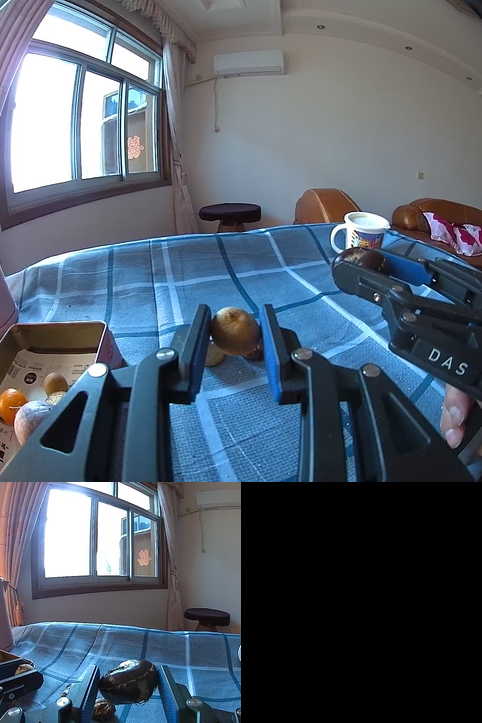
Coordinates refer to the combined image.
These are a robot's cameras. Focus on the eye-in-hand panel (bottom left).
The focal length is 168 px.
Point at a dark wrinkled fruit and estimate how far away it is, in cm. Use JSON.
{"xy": [129, 681], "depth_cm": 9.9}
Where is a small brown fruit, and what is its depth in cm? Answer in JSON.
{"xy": [103, 708], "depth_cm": 20.9}
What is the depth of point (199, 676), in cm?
30.8
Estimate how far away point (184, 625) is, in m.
2.425
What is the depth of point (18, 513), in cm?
76.3
